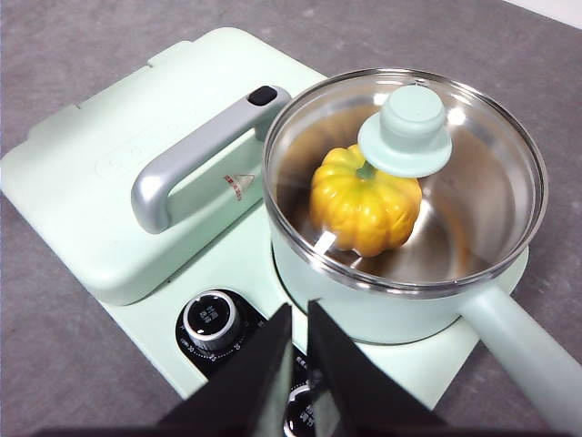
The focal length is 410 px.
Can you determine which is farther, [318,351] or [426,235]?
[426,235]

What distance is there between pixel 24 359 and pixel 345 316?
0.845 feet

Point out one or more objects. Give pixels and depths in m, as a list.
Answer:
- pumpkin (364,205): 0.268 m
- steamer (364,301): 0.212 m

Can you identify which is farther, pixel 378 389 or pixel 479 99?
pixel 479 99

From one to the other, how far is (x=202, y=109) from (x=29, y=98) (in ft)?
0.921

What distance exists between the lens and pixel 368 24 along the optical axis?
0.560m

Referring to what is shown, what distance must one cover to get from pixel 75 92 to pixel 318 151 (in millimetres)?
356

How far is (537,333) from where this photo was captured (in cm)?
20.3

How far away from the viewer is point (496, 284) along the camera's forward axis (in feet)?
0.709

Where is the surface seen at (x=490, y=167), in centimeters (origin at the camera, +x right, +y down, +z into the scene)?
(11.7, -3.0, 25.1)

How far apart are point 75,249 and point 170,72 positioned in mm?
187

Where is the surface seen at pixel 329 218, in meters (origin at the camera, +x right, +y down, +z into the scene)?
(0.021, 0.001, 0.276)

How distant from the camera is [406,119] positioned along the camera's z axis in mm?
195

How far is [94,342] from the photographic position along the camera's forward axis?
1.065 feet

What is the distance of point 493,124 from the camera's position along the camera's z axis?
0.248 meters

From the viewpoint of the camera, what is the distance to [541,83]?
0.485m

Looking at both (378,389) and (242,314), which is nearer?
(378,389)

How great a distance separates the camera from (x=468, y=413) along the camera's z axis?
0.962 feet
